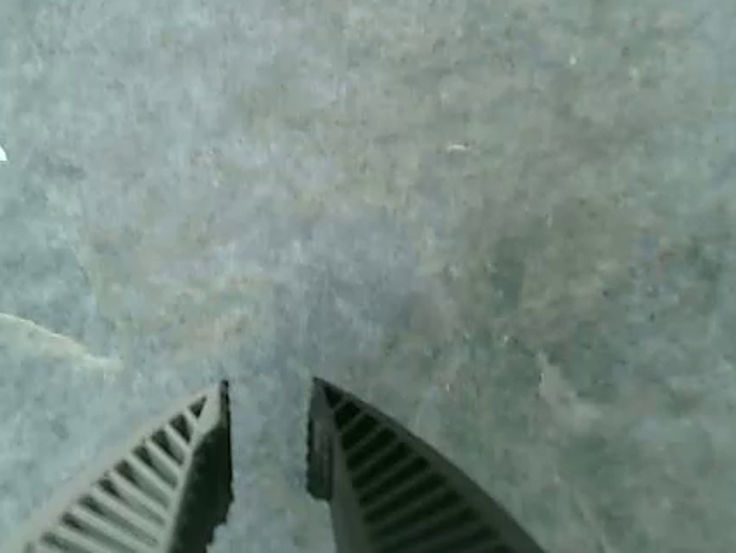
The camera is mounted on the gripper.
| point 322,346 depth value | 159 mm |
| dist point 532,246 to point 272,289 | 55 mm |
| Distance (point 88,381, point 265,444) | 38 mm |
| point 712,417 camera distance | 161 mm |
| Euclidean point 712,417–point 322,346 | 78 mm |
